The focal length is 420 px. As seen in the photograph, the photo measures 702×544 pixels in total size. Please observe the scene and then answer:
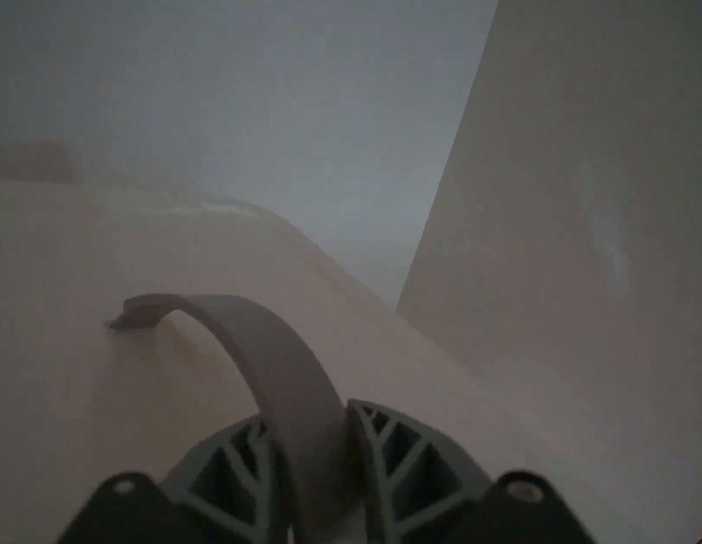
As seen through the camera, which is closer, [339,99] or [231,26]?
[231,26]

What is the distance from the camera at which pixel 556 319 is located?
19.64 inches

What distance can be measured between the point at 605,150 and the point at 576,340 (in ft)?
0.712

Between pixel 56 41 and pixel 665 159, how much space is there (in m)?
0.571

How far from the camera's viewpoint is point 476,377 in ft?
1.975

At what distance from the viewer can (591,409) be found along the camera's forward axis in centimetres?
46.4

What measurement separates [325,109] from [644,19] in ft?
1.163

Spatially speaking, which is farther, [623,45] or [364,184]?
[364,184]

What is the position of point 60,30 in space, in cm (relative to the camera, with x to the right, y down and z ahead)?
(-24.2, -20.5, 30.6)

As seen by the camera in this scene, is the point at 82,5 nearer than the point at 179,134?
Yes

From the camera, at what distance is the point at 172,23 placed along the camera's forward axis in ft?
1.156

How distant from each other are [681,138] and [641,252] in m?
0.119

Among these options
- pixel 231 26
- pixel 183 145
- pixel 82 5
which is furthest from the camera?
pixel 183 145

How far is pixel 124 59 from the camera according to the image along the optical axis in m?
0.347

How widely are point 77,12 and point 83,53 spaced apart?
0.034 metres

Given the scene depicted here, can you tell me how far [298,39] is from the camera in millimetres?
423

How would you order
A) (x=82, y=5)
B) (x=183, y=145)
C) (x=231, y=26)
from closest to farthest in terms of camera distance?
(x=82, y=5)
(x=231, y=26)
(x=183, y=145)

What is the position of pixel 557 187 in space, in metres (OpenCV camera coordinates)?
(0.244, -0.101, 0.488)

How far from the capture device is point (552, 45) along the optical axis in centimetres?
47.5

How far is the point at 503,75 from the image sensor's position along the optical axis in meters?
0.533

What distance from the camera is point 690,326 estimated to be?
37.7 cm

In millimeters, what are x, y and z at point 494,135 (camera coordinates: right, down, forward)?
(192, -183, 554)

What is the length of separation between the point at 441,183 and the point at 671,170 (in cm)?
31.1
